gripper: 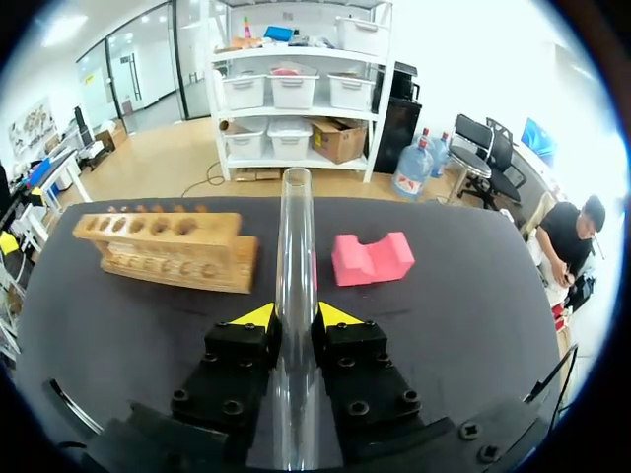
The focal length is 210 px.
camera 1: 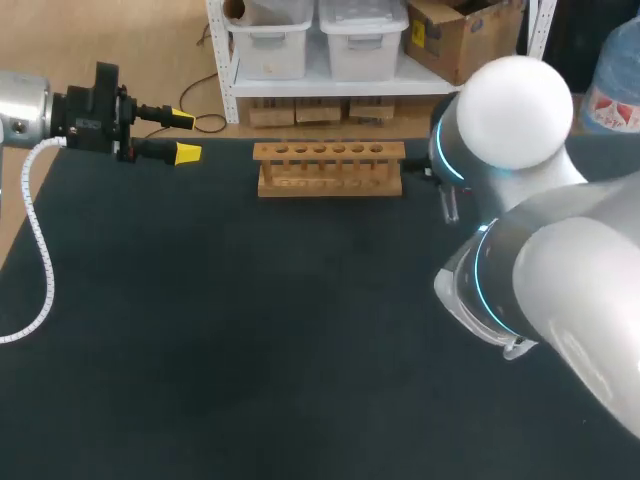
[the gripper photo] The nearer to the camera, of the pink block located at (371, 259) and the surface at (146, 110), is the pink block located at (371, 259).
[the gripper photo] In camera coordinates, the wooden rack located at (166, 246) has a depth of 0.15 m.
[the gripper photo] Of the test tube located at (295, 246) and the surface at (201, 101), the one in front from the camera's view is the test tube located at (295, 246).
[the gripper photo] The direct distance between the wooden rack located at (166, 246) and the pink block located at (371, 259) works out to 0.20 m.
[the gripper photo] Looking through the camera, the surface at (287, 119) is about 1.46 m away.
